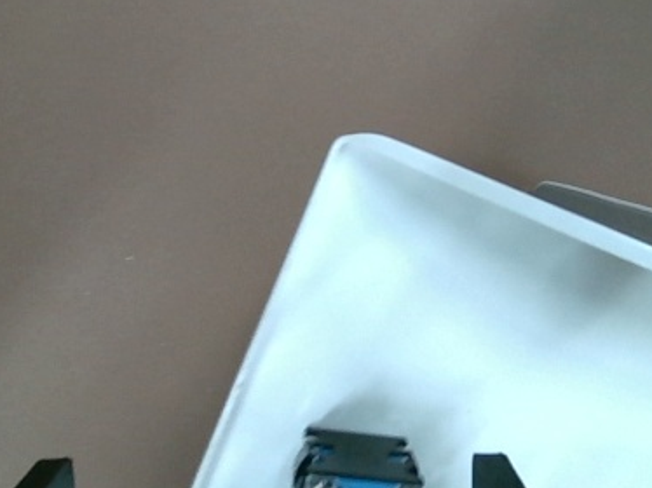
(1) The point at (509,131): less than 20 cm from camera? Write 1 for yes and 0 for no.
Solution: 0
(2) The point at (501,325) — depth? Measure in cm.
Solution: ~21.2 cm
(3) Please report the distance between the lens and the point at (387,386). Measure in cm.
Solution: ~21.6 cm
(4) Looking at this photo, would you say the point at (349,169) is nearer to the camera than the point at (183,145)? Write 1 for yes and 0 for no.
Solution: 1
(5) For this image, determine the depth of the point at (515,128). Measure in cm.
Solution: ~40.4 cm
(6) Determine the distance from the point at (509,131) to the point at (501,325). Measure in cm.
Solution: ~22.1 cm
